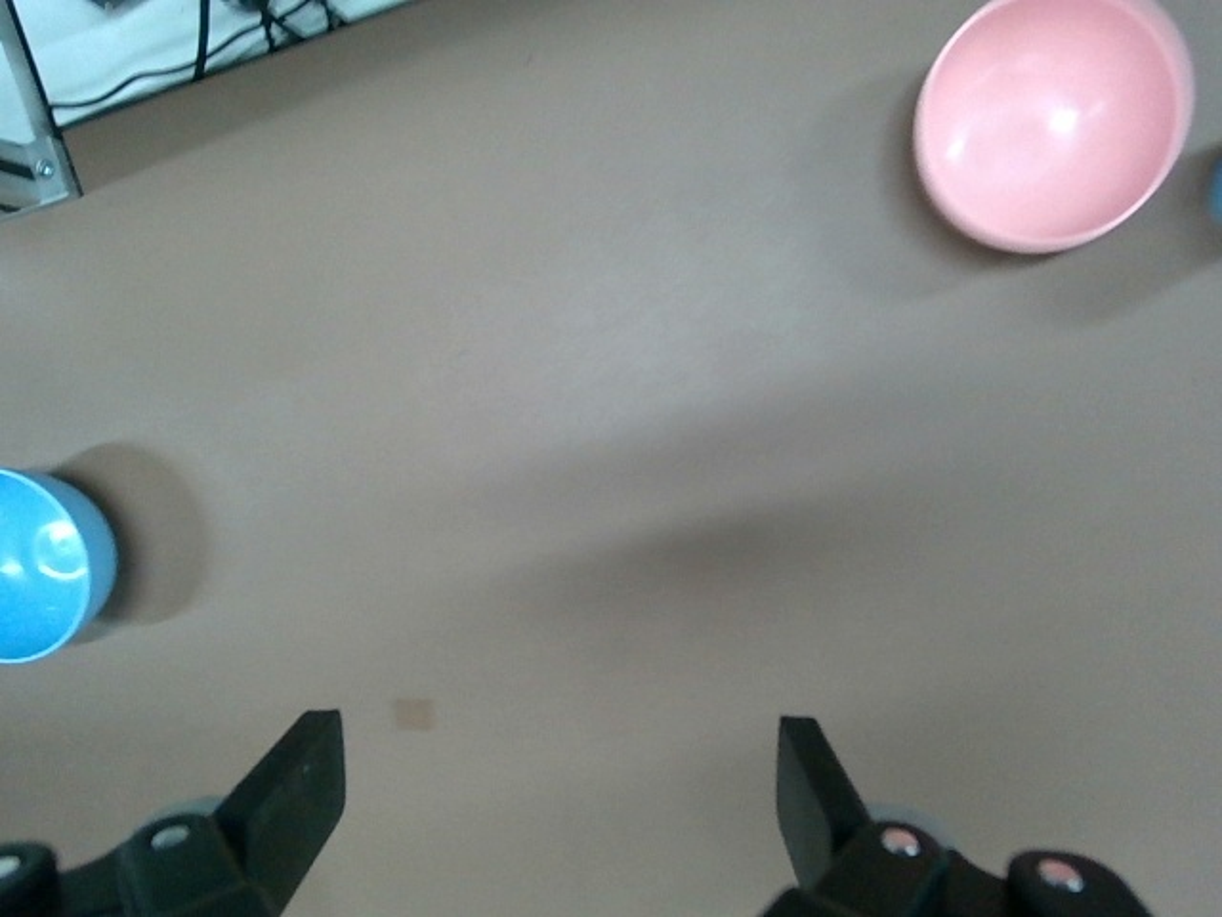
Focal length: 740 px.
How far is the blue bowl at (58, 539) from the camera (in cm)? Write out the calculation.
True size: about 11.6 cm
Endpoints: (58, 480), (58, 648)
Size in the image = 648 - 480 = 168 px
Distance from the camera = focal length * true size / size in the image = 740 * 11.6 / 168 = 51.1 cm
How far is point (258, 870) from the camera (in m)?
0.114
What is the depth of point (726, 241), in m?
0.464
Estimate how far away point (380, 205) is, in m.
0.485
